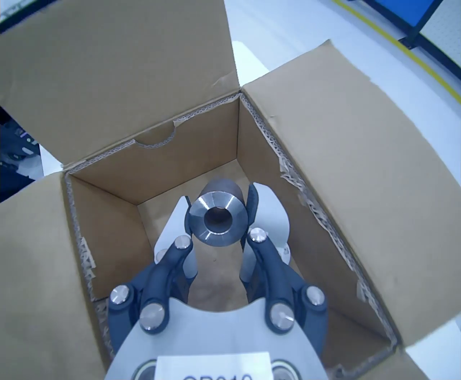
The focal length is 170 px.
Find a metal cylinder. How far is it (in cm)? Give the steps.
Position in the image: (230, 230)
Edges: (187, 222), (245, 206)
Size in pixels = sqrt((245 - 187)^2 + (222 - 206)^2) = 60 px
Physical size ≈ 3.7 cm
Distance = focal length * physical size / size in pixels = 170 * 3.7 / 60 = 10.5 cm
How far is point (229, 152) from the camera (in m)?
0.318
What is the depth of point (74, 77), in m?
0.143
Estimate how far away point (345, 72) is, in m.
0.191
